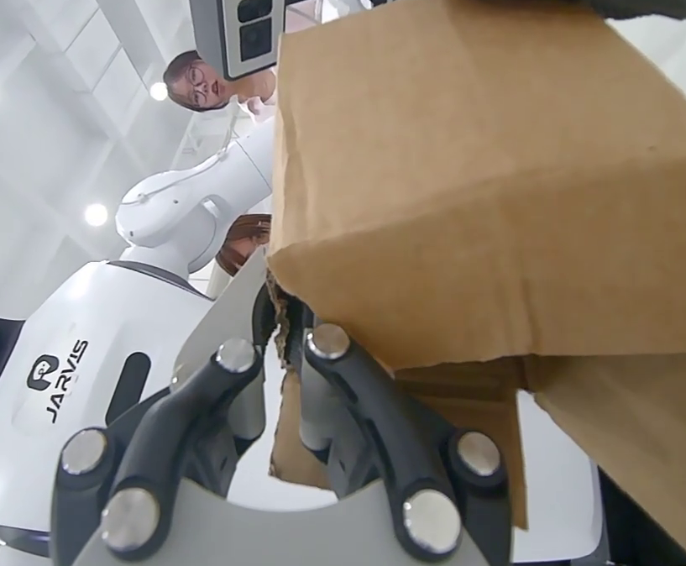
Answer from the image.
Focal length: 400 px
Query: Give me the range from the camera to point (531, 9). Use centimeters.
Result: 10.0 cm.
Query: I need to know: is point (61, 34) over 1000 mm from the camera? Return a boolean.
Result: True
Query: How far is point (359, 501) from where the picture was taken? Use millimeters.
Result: 64 mm or so.
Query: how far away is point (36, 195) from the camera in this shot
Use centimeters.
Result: 351.8 cm.
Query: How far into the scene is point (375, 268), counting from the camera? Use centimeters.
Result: Roughly 8.0 cm.
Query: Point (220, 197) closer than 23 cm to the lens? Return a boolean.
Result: False
